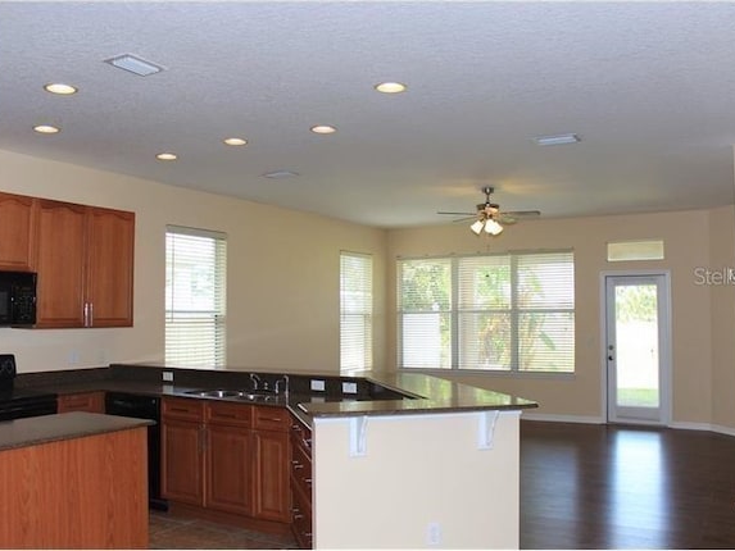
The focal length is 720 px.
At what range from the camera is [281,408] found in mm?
4812

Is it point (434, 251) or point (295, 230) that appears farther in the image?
point (434, 251)

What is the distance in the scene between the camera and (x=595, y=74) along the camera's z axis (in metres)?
3.78

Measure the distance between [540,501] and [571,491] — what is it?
18.1 inches

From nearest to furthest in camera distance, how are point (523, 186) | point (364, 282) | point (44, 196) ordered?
point (44, 196)
point (523, 186)
point (364, 282)

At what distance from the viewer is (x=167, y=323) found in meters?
7.10

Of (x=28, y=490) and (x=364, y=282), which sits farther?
(x=364, y=282)

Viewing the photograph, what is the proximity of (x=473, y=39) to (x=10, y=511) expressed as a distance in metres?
2.90

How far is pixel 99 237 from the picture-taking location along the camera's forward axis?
238 inches

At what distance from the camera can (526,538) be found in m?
4.68

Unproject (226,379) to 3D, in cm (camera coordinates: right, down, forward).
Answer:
(-114, 84, 582)

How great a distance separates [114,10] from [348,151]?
9.18 feet

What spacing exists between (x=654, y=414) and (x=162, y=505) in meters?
6.53

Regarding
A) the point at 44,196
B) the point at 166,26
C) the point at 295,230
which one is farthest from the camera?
the point at 295,230

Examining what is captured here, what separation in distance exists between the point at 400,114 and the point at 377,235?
6367 millimetres

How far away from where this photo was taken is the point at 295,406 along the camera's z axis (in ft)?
14.8

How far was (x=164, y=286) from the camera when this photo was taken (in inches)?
277

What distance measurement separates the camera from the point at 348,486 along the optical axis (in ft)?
12.1

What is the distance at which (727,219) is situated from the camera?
8.68m

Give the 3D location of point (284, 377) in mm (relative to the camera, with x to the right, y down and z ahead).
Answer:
(-639, 782, 5529)

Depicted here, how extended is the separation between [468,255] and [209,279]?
4.23 meters

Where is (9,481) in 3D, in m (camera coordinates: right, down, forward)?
(-1.52, 0.87, 3.09)

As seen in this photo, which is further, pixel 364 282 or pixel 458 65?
pixel 364 282
